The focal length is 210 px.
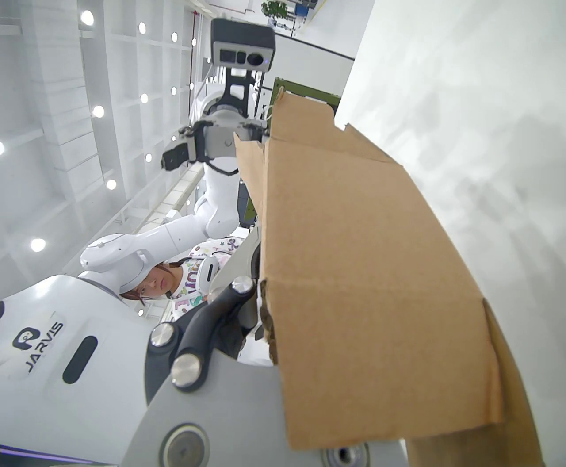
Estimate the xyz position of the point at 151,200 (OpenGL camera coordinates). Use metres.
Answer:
(-3.621, 0.627, -5.915)

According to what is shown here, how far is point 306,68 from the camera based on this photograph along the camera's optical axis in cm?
134.8

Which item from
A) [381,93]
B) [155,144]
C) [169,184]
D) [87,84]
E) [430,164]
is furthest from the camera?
[169,184]

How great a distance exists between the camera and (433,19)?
9.35 inches

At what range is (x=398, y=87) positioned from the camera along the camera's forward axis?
299mm

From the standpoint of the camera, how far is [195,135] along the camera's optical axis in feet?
0.753

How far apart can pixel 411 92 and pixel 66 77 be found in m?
5.570

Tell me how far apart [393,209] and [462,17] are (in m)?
0.285

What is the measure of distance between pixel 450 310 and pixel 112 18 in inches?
238.81

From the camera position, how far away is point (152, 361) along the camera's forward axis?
61mm

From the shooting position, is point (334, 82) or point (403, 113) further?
point (334, 82)

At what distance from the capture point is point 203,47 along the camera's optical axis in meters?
5.834

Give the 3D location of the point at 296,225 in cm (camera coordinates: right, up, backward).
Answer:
(0.6, -0.1, -7.2)

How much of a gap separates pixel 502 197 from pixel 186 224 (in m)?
0.588

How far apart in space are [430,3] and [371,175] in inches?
13.62

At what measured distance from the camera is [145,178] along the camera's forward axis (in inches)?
224.21

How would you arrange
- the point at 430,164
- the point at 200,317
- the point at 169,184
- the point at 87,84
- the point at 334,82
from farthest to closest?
the point at 169,184 > the point at 87,84 > the point at 334,82 > the point at 430,164 > the point at 200,317

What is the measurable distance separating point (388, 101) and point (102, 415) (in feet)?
2.108

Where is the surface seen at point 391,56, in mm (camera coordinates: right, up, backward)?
(186, 271, -326)

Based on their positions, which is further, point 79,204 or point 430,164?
point 79,204

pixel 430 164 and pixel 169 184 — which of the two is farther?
pixel 169 184

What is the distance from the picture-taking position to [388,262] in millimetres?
68

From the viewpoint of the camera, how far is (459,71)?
0.197m
